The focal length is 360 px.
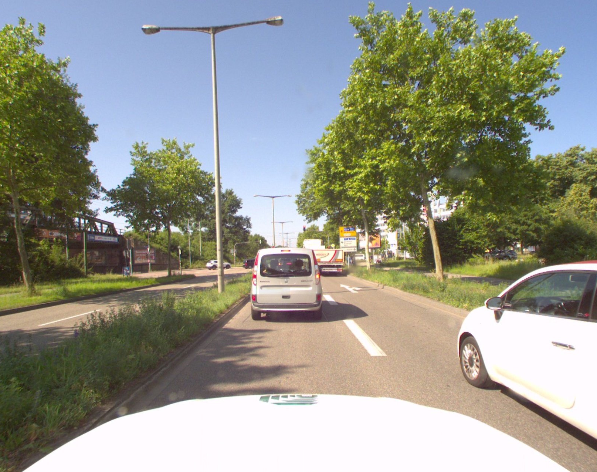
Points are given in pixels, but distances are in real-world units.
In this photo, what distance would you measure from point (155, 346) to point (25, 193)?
17332 mm

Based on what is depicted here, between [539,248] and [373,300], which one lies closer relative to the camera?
[373,300]

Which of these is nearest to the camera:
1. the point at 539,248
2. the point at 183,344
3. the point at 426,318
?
the point at 183,344

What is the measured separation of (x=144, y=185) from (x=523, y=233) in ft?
183

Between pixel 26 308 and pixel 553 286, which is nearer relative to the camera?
pixel 553 286

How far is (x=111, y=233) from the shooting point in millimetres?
59960

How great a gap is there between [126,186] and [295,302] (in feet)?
85.5

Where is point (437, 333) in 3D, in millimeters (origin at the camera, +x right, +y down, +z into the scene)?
(2723, 1913, 7118)

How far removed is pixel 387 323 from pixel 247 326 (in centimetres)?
326

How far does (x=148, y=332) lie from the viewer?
4.87 metres

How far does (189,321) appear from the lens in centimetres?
677

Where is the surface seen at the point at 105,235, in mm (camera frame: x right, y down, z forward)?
(-32064, -14, 57889)

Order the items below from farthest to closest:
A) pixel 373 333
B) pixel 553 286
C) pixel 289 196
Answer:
pixel 289 196, pixel 373 333, pixel 553 286

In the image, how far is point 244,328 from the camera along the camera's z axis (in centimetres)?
766

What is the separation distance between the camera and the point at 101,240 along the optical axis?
55.7 m

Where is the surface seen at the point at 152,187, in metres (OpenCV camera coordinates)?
(-12.04, -3.85, 29.23)

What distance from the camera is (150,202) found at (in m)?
30.5

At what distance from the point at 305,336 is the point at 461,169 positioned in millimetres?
9994

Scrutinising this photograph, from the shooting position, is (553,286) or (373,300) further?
(373,300)

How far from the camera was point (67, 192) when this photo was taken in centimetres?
1829

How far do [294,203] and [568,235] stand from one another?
97.3 feet

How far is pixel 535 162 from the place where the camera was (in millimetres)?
13575

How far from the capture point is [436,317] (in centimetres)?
908
